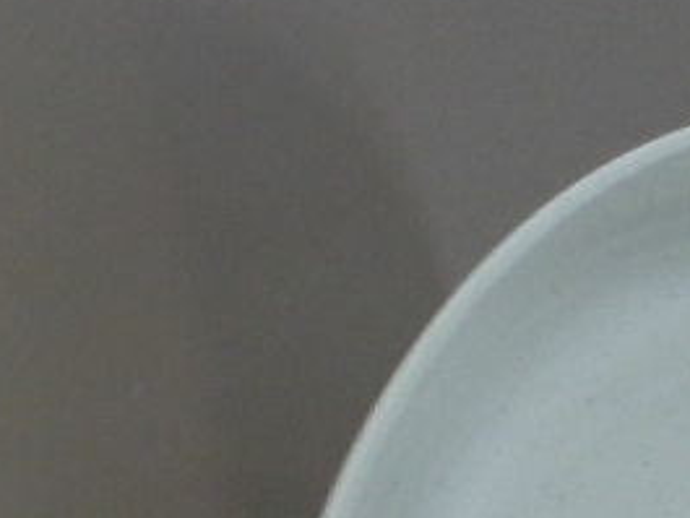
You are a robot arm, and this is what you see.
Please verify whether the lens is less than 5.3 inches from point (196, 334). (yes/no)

no

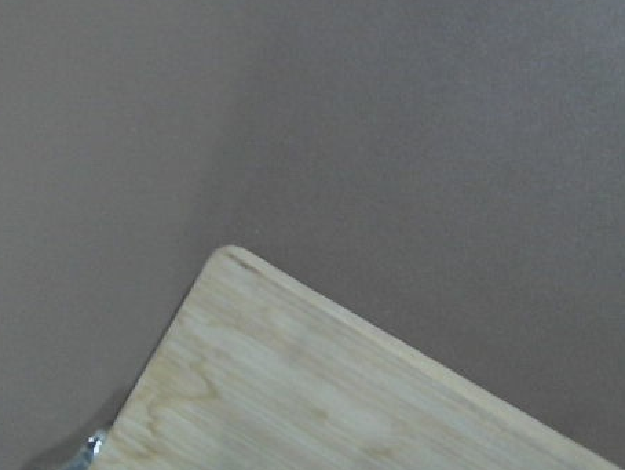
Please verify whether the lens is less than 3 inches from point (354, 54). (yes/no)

no

